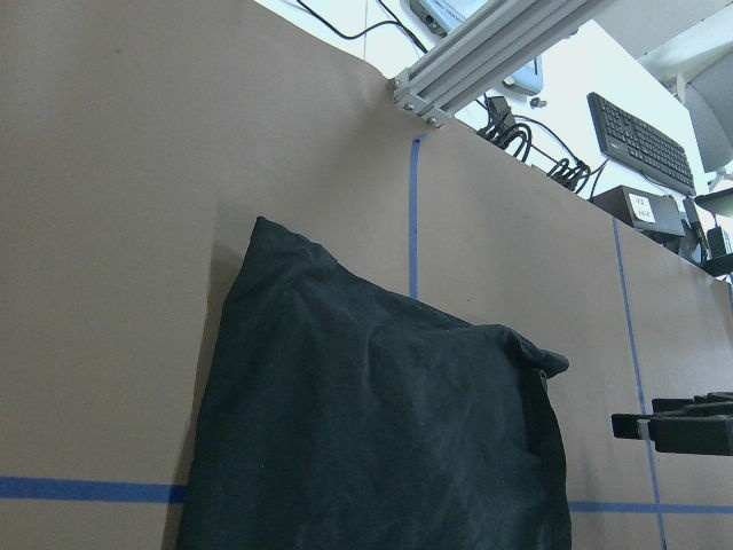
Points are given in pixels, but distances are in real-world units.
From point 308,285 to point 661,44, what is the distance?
7.218 ft

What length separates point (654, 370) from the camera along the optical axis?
2.399ft

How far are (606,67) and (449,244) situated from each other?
98.3 cm

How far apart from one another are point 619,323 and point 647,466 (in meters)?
0.180

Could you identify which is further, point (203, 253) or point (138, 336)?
point (203, 253)

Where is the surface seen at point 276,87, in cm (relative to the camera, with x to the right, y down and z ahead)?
(-7.7, -16.3, 45.5)

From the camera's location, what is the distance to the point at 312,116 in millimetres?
471

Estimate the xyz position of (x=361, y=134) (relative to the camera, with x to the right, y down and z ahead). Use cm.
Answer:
(-0.6, -13.5, 50.3)

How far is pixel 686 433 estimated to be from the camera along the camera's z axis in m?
0.453

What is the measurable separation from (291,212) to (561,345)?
0.363 meters

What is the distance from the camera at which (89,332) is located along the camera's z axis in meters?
0.310

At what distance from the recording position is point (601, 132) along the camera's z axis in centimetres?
109.1

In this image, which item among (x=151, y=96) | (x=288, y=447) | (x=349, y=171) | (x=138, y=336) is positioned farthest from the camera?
(x=349, y=171)

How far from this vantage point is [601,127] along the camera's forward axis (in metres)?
1.093

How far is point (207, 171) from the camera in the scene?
0.390m

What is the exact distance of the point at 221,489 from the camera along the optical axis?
0.318m

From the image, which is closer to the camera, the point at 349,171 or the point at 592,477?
the point at 349,171

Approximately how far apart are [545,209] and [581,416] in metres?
0.256

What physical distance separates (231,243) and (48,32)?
0.589ft

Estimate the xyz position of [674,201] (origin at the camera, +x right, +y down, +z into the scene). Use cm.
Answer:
(61.3, -15.4, 106.2)

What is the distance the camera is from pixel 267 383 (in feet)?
1.140

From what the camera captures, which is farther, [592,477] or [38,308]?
[592,477]

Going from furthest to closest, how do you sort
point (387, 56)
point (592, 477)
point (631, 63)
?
point (631, 63), point (387, 56), point (592, 477)
